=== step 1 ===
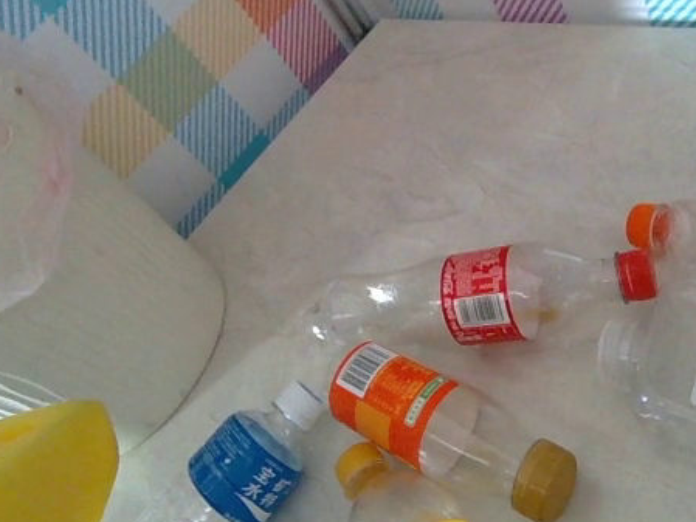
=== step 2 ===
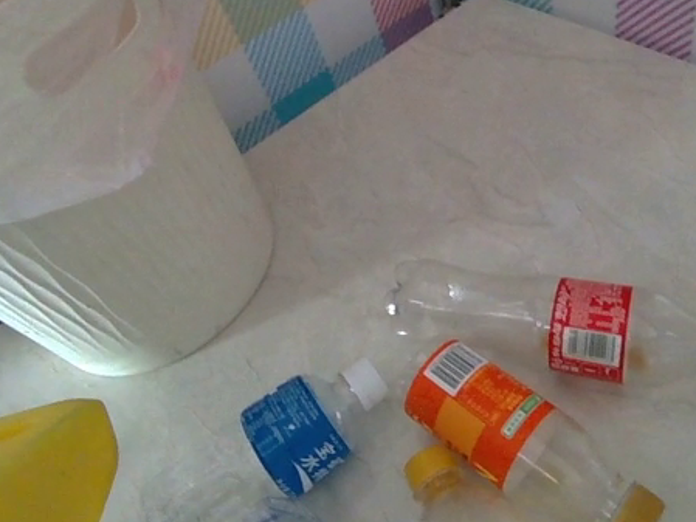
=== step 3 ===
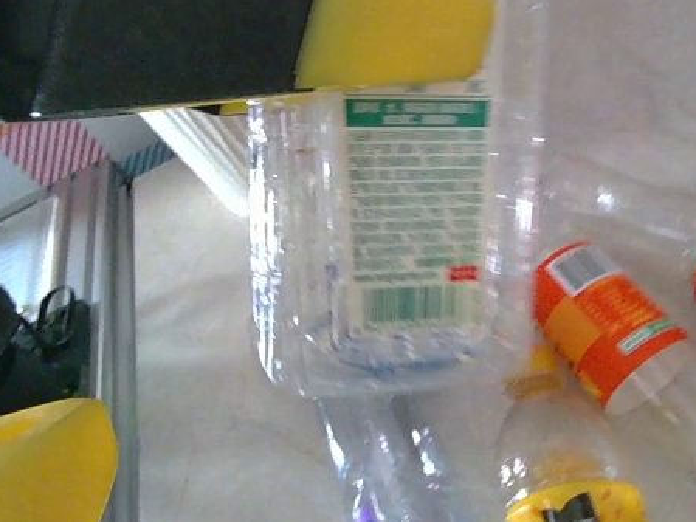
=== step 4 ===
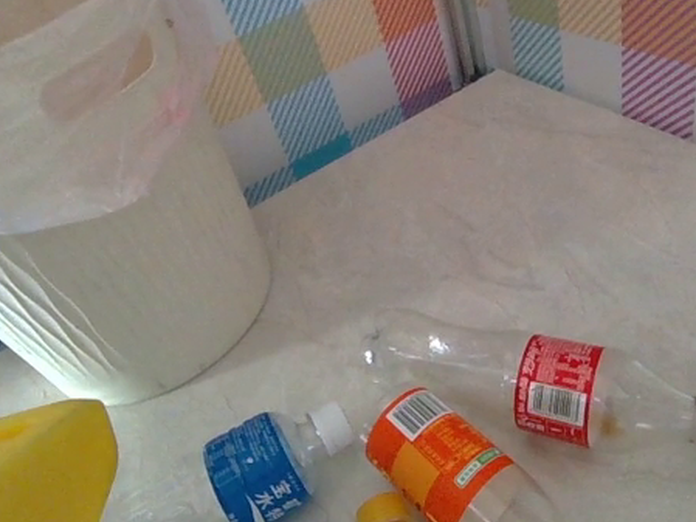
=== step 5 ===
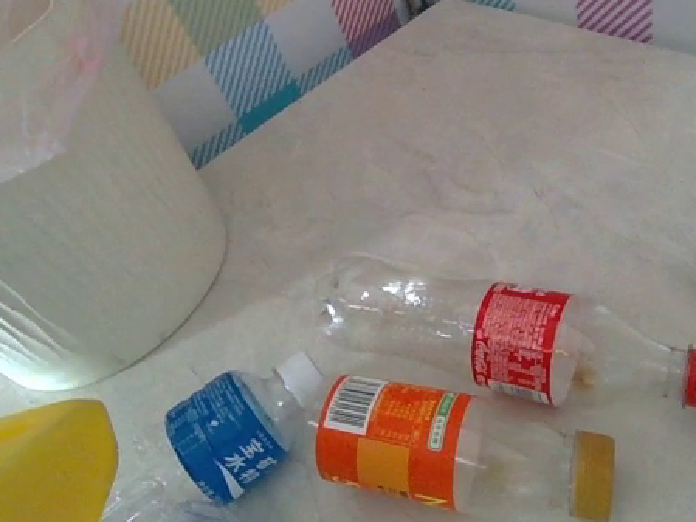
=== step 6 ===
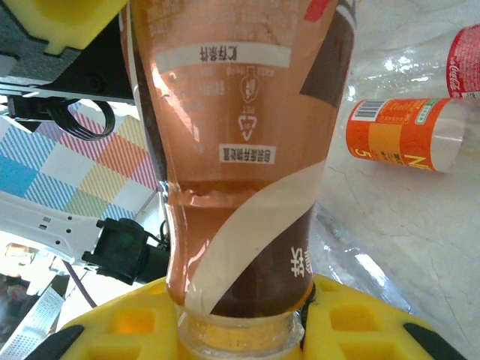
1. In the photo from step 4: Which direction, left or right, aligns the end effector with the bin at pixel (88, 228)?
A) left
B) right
A)
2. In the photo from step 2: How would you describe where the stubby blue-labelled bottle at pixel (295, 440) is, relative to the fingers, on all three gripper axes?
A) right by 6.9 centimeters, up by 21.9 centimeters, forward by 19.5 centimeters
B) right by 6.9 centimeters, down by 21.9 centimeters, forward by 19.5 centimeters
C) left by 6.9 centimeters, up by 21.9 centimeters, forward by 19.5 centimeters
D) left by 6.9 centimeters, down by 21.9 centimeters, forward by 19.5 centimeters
D)
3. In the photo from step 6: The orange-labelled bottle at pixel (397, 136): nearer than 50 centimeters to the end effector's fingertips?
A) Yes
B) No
A)
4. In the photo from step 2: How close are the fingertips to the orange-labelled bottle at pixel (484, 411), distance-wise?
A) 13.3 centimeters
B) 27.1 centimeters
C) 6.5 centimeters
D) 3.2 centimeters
B)
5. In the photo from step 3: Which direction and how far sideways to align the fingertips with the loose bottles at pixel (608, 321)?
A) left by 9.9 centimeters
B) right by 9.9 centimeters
B)
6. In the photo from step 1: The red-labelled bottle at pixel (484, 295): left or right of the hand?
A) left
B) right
B)
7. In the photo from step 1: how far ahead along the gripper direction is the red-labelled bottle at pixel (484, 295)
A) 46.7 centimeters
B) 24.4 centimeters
B)
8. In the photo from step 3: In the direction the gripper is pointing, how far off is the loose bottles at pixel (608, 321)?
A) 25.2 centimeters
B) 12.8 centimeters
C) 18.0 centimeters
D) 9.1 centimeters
C)
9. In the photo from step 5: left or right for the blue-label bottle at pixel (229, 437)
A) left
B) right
A)
